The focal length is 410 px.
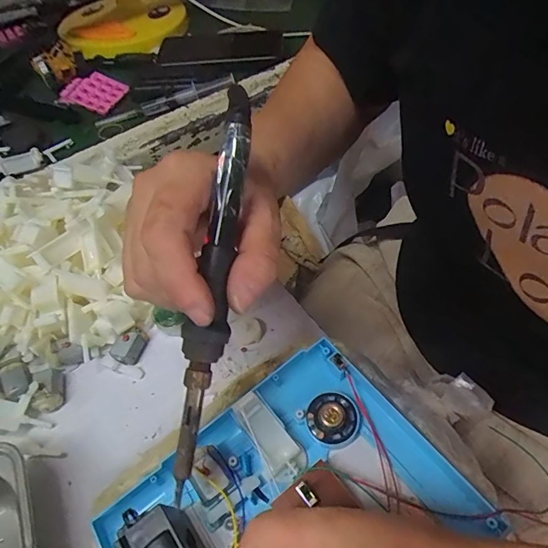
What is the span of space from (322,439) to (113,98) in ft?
1.592

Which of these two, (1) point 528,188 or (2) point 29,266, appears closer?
(1) point 528,188

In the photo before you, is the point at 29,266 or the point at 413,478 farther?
the point at 29,266

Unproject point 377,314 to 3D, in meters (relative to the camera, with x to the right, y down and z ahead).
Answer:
(0.093, 0.037, 0.373)

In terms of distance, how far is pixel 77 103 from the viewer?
0.524 meters

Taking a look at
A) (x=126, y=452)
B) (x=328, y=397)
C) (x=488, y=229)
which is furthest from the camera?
(x=126, y=452)

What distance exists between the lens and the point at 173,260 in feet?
0.564

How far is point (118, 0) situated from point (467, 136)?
2.120 feet

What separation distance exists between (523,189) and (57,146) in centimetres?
47.3

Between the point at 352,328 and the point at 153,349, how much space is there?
0.174 m

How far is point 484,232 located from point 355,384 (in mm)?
113

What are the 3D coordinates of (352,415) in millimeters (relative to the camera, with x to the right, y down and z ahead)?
(45, 81, 237)

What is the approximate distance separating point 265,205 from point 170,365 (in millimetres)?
154

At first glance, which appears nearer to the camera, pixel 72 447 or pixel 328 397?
pixel 328 397

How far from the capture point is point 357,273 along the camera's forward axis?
40.8 cm

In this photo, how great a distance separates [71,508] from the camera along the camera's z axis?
257mm

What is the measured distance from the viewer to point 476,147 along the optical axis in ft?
0.613

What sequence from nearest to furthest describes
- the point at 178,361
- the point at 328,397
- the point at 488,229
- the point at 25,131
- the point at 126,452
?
the point at 488,229 → the point at 328,397 → the point at 126,452 → the point at 178,361 → the point at 25,131

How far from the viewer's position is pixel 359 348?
0.362 metres

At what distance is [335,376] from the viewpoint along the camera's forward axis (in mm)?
254

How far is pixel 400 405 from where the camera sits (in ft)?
0.769

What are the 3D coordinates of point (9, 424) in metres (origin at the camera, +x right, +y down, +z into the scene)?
(-0.177, 0.101, 0.277)

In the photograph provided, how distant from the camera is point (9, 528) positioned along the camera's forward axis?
24.5 cm
